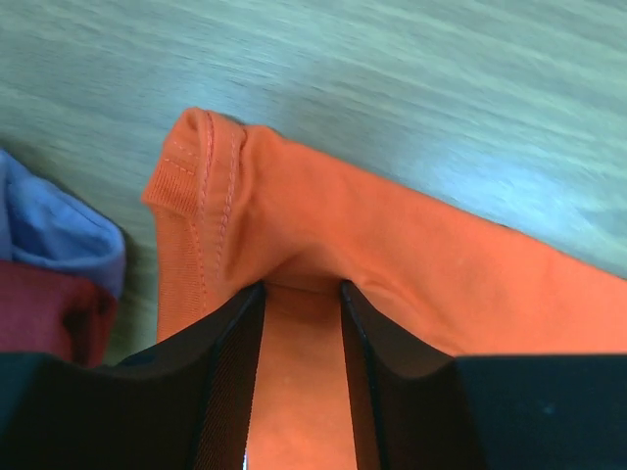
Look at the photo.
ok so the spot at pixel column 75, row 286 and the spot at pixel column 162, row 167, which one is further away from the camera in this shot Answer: The spot at pixel column 162, row 167
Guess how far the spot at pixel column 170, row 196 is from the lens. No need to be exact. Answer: About 13 cm
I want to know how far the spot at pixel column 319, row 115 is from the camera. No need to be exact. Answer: About 14 cm
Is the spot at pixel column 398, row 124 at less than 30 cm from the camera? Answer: Yes
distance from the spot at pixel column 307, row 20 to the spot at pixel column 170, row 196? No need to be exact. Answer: About 8 cm
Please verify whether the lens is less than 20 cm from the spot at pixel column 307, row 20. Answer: Yes
